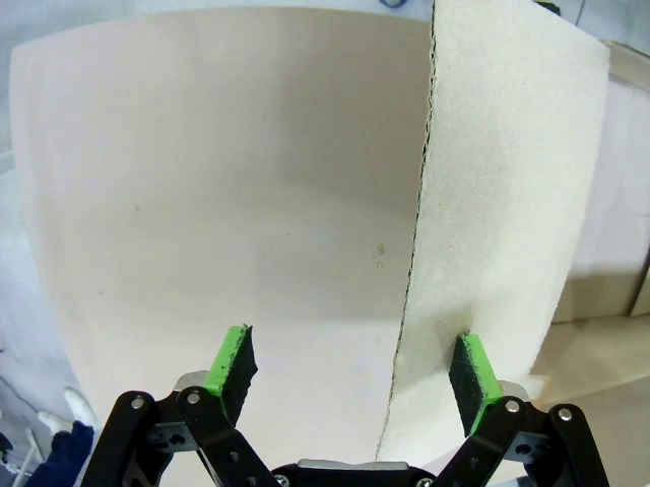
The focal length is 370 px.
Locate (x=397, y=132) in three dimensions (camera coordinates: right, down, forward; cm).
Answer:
(5.0, -8.1, 24.4)

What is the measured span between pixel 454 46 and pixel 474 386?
10.5 centimetres

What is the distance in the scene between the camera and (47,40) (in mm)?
195

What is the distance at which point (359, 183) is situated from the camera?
26.0 cm

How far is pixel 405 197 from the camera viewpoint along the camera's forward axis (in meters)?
0.266

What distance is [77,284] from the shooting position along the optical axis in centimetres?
29.1

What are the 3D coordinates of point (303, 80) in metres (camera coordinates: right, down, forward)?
(-0.015, -0.112, 0.228)

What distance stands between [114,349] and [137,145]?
0.213m

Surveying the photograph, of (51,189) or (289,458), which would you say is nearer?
(51,189)

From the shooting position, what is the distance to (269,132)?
0.242m

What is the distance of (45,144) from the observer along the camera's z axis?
0.233 metres

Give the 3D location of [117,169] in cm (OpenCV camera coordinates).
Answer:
(-16.0, -6.1, 24.8)

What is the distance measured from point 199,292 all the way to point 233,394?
8.05 inches

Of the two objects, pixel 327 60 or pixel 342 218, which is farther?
pixel 342 218

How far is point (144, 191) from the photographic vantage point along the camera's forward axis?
0.256 m

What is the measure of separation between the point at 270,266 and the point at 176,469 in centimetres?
35.5

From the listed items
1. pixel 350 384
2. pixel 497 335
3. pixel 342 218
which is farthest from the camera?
pixel 350 384

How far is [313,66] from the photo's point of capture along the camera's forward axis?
0.733 feet

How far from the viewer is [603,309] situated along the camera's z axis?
317 millimetres

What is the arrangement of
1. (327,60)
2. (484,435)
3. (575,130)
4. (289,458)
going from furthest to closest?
(289,458), (327,60), (575,130), (484,435)

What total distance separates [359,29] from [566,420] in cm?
23.9

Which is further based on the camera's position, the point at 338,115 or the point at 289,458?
the point at 289,458
